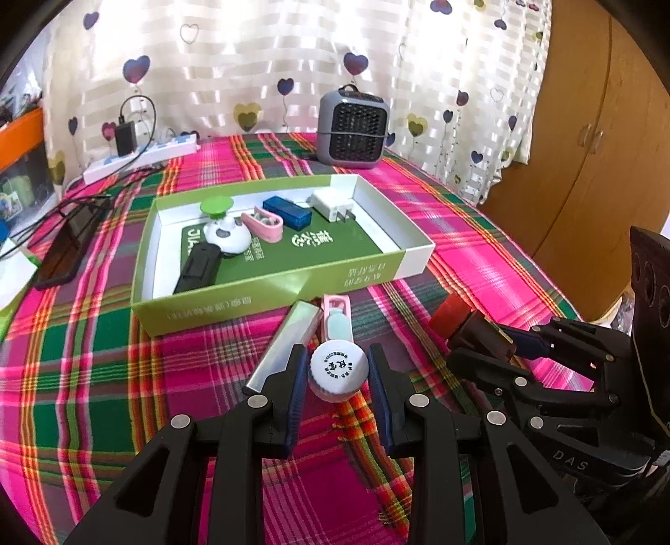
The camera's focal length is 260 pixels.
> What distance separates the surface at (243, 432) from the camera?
6.2 cm from the camera.
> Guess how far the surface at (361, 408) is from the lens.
It's roughly 14.2 cm from the lens.
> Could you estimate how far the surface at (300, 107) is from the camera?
Around 50.7 cm.
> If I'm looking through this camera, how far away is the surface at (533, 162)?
I'd say 68.8 cm.
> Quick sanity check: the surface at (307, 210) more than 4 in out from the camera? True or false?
true
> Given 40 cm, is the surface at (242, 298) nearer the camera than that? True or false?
true
